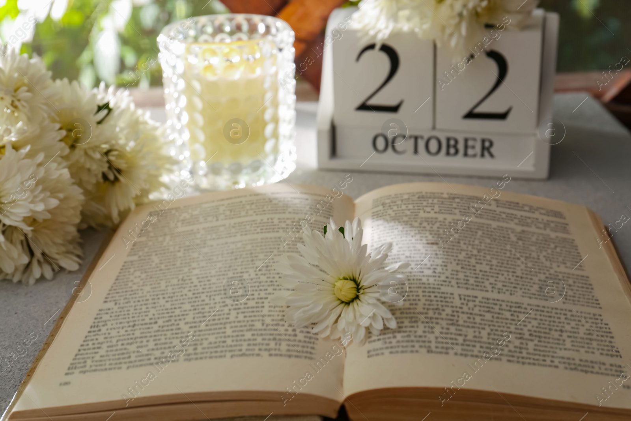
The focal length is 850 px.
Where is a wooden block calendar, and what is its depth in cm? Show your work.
Position in the image: (438, 102)
Edge pixels: (319, 106), (550, 98)
Span in the image = sqrt((550 - 319)^2 + (106 - 98)^2) = 231 px
True span: about 13.4 cm
Distance from the camera = focal length * true span / span in the image = 850 * 13.4 / 231 = 49.3 cm
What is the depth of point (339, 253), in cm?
36.7
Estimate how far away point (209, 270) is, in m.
0.398
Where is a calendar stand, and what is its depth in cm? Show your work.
Position in the image: (441, 140)
Edge pixels: (318, 134), (563, 129)
Span in the image = sqrt((563 - 318)^2 + (134 - 129)^2) = 245 px
True span: about 14.5 cm
Distance from the camera = focal length * true span / span in the image = 850 * 14.5 / 245 = 50.3 cm
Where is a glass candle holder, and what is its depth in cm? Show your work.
Position in the image: (231, 98)
Edge pixels: (219, 15), (241, 187)
Span in the image = sqrt((241 - 219)^2 + (187 - 15)^2) = 173 px
True span: about 9.7 cm
Distance from the camera = focal length * true span / span in the image = 850 * 9.7 / 173 = 47.7 cm
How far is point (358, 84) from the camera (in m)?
0.498
